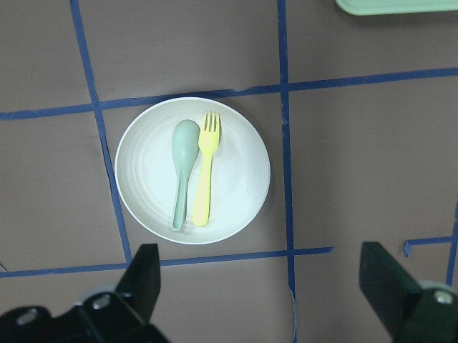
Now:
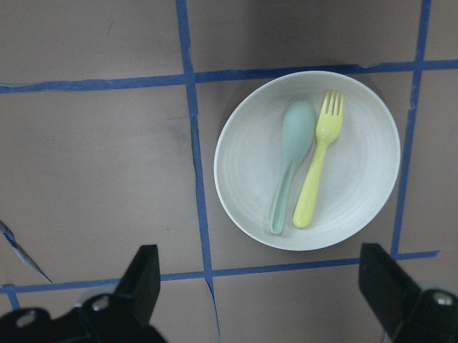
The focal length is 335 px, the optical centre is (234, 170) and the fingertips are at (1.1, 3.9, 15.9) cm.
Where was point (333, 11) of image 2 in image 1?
[204, 48]
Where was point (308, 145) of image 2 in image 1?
[195, 156]
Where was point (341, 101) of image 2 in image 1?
[217, 120]
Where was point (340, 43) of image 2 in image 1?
[215, 74]
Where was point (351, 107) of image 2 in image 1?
[228, 123]
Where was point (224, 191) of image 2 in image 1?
[129, 196]
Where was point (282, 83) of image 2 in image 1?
[163, 107]
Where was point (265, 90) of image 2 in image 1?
[150, 113]
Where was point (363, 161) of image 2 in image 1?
[244, 167]
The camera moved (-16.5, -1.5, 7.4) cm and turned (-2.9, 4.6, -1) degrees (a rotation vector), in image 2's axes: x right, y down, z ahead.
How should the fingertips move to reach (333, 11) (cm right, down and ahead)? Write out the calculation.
In image 1: (204, 48)
Lens distortion: small
Without the rotation = (204, 48) rotated by (2.9, -4.6, 1) degrees = (178, 26)
Shift in x = 178 - 333 = -155 px
Pixels from centre = 178 - 234 = -56 px
Depth = (focal length * move right - pixels from centre * move ahead) / shift = (335 * (-16.5) - (-56) * 7.4) / (-155) = (-5527.5 - (-414.4)) / (-155) = -5113.1 / (-155) = 33.0 cm
Right of the camera = (x - centre x) * depth / focal length = (333 - 234) * 33.0 / 335 = 9.8 cm
Down from the camera = (y - centre y) * depth / focal length = (11 - 170) * 33.0 / 335 = -15.7 cm
Offset = (right, down, depth) - fingertips = (9.8, -15.7, 33.0) - (1.1, 3.9, 15.9) = (8.7, -19.6, 17.1) cm
If I closed now, would that point be between the fingertips? no
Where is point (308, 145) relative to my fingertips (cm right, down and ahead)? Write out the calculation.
In image 1: (195, 156)
Lens distortion: small
Without the rotation = (195, 156) rotated by (2.9, -4.6, 1) degrees = (168, 138)
Shift in x = 168 - 308 = -140 px
Pixels from centre = 168 - 234 = -66 px
Depth = (focal length * move right - pixels from centre * move ahead) / shift = (335 * (-16.5) - (-66) * 7.4) / (-140) = (-5527.5 - (-488.4)) / (-140) = -5039.1 / (-140) = 36.0 cm
Right of the camera = (x - centre x) * depth / focal length = (308 - 234) * 36.0 / 335 = 8.0 cm
Down from the camera = (y - centre y) * depth / focal length = (145 - 170) * 36.0 / 335 = -2.7 cm
Offset = (right, down, depth) - fingertips = (8.0, -2.7, 36.0) - (1.1, 3.9, 15.9) = (6.9, -6.6, 20.1) cm
If I closed now, would that point be between the fingertips? no
